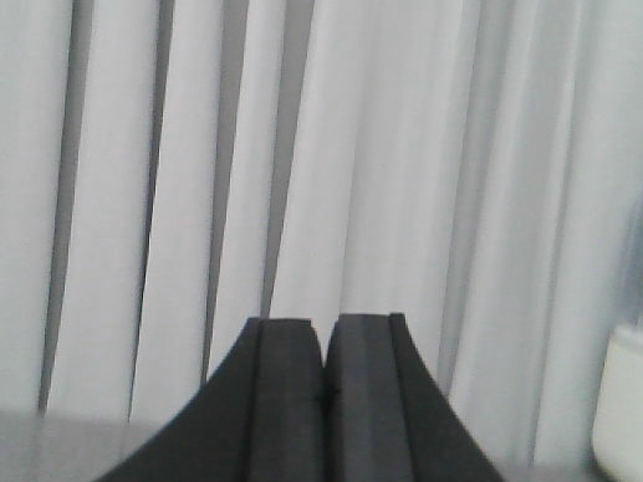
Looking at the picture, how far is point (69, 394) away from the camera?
2.387ft

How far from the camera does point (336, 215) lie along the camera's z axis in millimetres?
741

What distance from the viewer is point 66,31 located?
689 millimetres

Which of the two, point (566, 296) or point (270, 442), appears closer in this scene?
point (270, 442)

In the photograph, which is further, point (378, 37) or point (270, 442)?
point (378, 37)

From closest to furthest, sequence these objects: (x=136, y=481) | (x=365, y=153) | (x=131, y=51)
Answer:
(x=136, y=481)
(x=131, y=51)
(x=365, y=153)

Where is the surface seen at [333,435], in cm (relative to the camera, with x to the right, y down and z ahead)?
(0.2, 2.5, 8.1)

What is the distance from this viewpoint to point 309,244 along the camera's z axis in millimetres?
737

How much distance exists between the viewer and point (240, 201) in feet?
2.356

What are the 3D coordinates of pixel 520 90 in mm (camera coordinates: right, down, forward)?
(242, -184, 740)

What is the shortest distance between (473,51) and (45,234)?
0.551 meters

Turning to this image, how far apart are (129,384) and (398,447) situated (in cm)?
71.4

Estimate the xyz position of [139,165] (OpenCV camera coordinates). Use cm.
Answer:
(-21.0, -8.7, 71.0)

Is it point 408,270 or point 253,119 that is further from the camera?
point 408,270

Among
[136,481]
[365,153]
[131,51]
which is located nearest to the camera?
[136,481]

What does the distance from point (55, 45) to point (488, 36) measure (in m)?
0.513

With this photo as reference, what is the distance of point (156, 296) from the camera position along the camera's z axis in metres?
0.724

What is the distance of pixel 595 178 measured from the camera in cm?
77.1

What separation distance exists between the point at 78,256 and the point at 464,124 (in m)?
0.486

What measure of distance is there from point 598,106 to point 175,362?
0.609 m

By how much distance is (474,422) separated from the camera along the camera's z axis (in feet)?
2.576

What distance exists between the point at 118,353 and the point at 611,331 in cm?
59.7

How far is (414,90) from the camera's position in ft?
2.451
